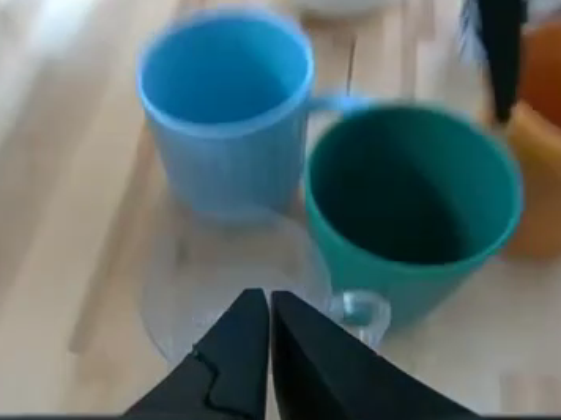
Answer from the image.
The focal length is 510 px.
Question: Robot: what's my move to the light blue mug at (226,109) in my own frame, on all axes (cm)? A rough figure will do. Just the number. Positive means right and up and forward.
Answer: (-1, 1, 25)

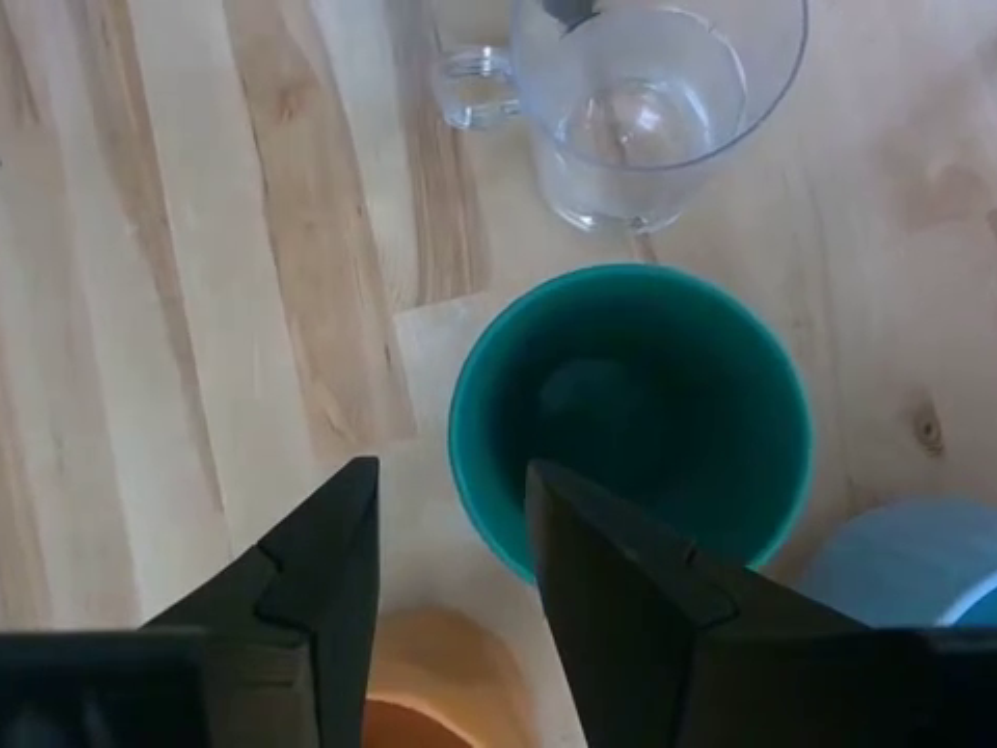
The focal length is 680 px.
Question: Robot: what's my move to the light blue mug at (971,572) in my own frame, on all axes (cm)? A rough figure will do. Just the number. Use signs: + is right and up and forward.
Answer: (12, -4, 3)

